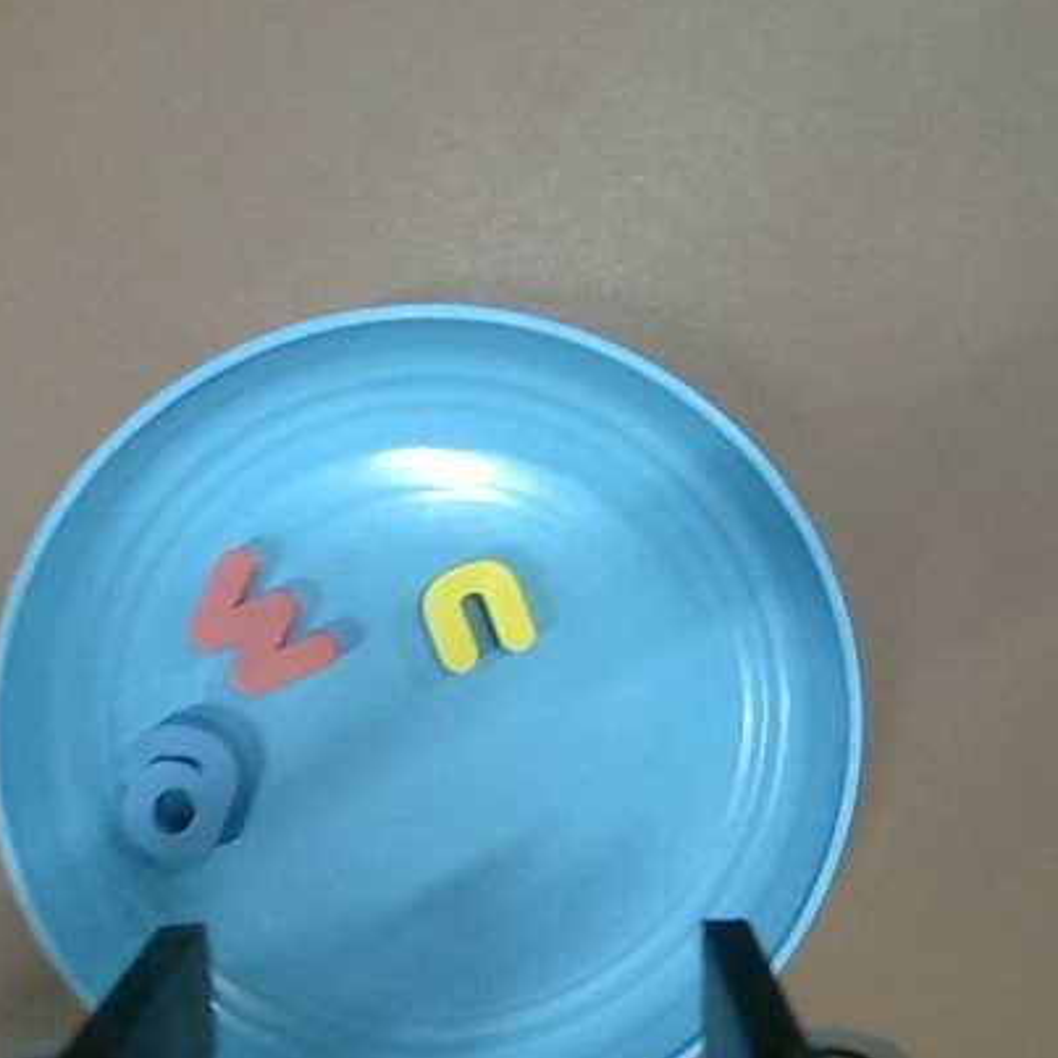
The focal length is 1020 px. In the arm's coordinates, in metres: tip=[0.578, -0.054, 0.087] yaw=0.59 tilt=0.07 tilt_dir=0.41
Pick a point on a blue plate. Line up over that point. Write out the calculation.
Blue plate: pixel (460, 891)
Spot straight below the gripper: (451, 777)
Error right in the picture ≈ 0.002 m
Error up in the picture ≈ -0.029 m
Picture right, in the arm's axes = (cos(yaw), sin(yaw)) = (cos(0.59), sin(0.59)) = (0.831, 0.556)
Picture up, in the arm's axes = (-sin(yaw), cos(yaw)) = (-0.556, 0.831)
Move = error right · picture right + error up · picture up = 0.002 · (0.831, 0.556) + (-0.029) · (-0.556, 0.831) = (0.018, -0.023) m
Target = tip + move = (0.578, -0.054) + (0.018, -0.023) = (0.596, -0.077) m
Length of the move = √(0.018² + (-0.023)²) = 0.029 m
Lined up before moving (within 0.02 m)? 0.029 ≥ 0.02, so no
